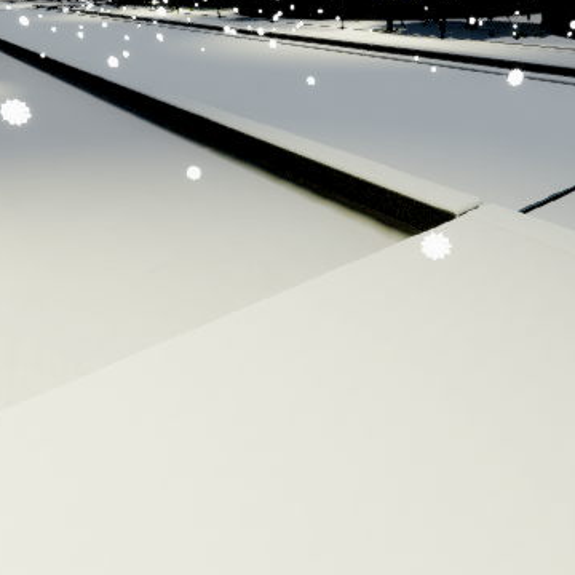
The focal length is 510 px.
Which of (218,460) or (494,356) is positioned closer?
(218,460)

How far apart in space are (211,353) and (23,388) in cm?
127

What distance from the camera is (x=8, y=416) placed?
2484mm

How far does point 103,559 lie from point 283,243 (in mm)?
3273

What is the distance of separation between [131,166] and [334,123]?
3.00 metres

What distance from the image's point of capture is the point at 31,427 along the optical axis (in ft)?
7.94

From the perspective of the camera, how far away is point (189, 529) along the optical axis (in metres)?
1.91

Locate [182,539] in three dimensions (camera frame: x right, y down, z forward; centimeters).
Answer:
(-35, 87, 188)

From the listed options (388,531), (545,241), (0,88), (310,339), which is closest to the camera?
(388,531)

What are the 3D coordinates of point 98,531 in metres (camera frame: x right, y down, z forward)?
(-0.66, 0.86, 1.96)

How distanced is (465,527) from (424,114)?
741 cm

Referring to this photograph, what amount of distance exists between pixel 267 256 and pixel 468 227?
1.76 m

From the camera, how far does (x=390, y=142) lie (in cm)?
668

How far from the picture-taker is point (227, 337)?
2.84 meters

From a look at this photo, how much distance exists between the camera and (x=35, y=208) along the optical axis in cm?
577

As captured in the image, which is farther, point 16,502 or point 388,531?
point 16,502

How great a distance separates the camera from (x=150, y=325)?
380 cm

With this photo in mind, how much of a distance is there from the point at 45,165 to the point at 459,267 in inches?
237

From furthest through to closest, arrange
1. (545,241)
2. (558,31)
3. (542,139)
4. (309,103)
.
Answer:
(558,31)
(309,103)
(542,139)
(545,241)

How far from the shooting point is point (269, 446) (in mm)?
2196

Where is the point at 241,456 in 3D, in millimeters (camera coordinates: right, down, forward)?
(-172, 681, 2163)

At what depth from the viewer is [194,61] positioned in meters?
14.1

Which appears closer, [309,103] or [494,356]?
[494,356]
